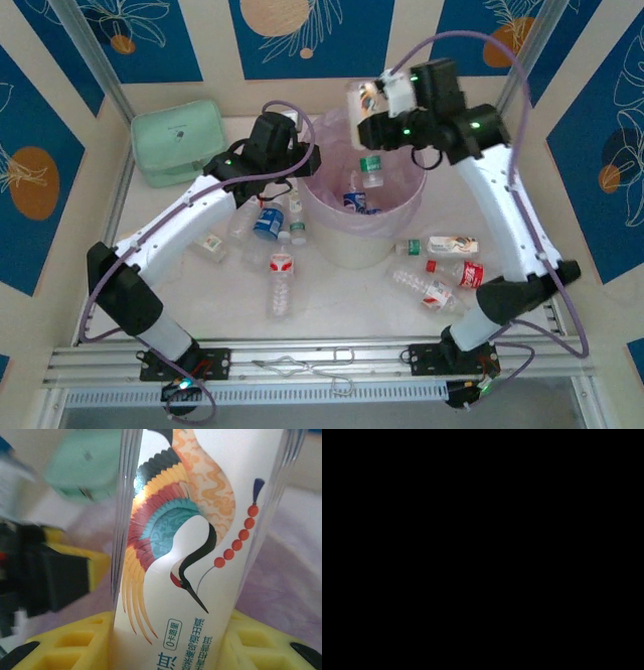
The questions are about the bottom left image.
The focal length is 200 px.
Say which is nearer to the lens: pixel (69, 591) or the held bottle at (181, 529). the held bottle at (181, 529)
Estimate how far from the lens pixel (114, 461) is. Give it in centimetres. 54.3 centimetres
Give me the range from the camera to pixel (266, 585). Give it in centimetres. 41.8 centimetres
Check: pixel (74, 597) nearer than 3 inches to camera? no
